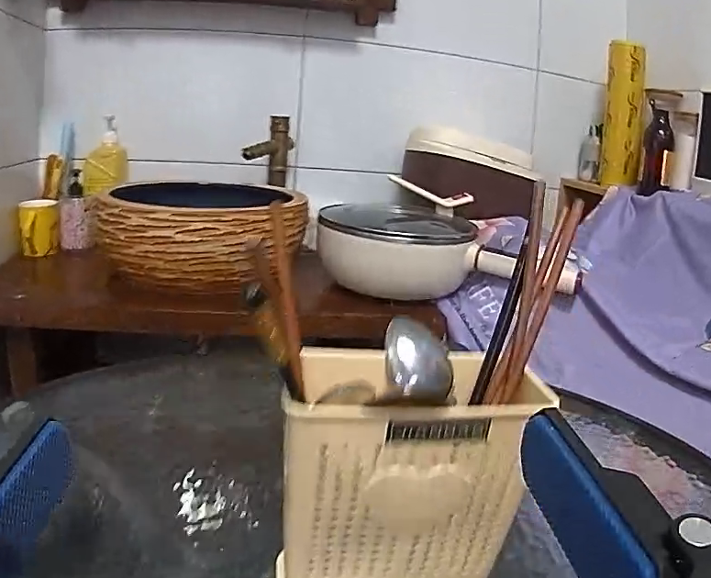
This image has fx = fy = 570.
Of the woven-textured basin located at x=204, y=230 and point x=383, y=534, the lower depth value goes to point x=383, y=534.
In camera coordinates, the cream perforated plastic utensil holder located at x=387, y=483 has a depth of 27.1 cm.
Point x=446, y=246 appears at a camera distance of 87.4 cm.
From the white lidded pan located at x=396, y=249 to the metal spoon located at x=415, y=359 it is 55.2 cm.
